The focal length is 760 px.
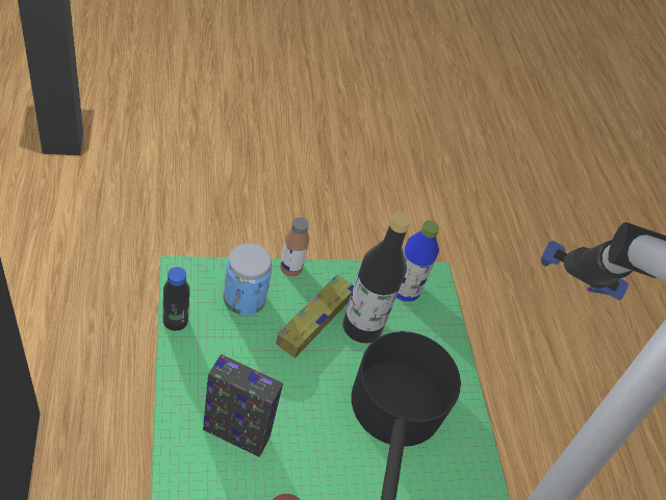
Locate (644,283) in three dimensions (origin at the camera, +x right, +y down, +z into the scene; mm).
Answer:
(1032, 112, 2514)

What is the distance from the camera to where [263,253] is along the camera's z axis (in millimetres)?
1329

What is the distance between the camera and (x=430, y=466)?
1.258m

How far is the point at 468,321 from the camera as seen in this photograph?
7.502ft

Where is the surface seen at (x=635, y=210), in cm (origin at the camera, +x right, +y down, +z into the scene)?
(109.1, -14.1, 273.9)

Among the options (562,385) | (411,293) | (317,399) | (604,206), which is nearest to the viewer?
(317,399)

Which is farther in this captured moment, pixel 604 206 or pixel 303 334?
pixel 604 206

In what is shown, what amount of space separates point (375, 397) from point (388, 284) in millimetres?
208

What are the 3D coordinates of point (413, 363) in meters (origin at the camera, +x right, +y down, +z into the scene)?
(0.145, 0.203, 1.364)

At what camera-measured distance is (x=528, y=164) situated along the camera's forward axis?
280.2 cm

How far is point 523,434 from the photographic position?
207.0 centimetres

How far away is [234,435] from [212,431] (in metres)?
0.043

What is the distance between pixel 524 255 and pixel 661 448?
2.348 ft

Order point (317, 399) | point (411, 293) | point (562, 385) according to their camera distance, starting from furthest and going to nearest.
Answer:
point (562, 385) > point (411, 293) > point (317, 399)

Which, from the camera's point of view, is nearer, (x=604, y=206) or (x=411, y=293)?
(x=411, y=293)

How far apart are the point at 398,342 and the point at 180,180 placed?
1333mm

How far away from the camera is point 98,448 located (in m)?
1.842

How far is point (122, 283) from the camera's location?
2.157 metres

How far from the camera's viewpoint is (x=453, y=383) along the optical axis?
1287 millimetres

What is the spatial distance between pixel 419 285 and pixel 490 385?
833mm

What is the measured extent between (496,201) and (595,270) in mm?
1612

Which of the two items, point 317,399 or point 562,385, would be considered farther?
point 562,385

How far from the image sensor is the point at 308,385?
4.313 ft
